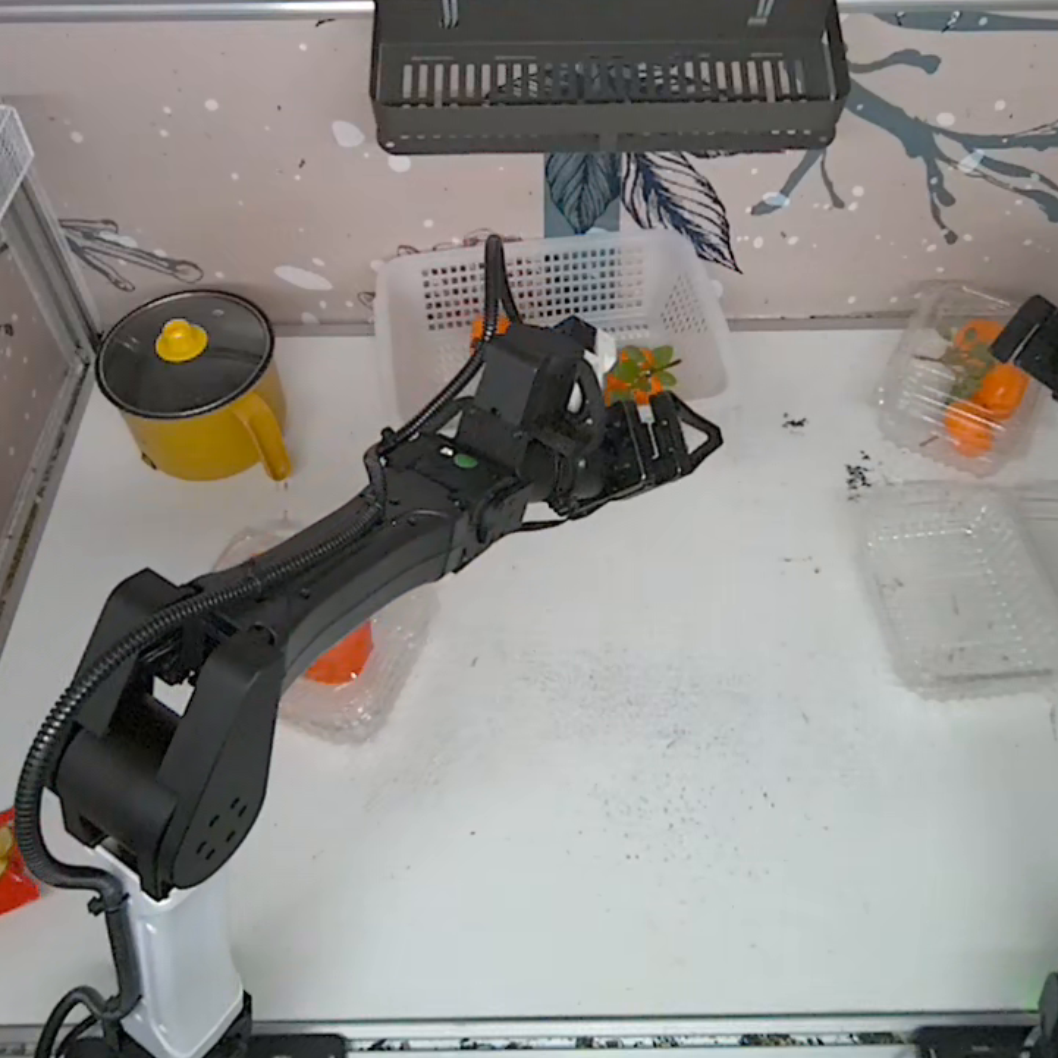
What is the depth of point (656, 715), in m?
0.931
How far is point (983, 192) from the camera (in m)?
1.148
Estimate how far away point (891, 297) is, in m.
1.264
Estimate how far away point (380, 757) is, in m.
0.909
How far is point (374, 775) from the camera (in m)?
0.902
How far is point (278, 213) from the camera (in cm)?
115.0
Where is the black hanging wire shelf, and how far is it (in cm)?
(451, 72), 95.3 cm
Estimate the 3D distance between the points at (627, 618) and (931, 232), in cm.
57.0
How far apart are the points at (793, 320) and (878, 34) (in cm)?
36.2
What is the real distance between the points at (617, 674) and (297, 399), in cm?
47.0
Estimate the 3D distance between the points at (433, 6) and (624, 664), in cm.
60.8
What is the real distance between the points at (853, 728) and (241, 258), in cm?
80.8
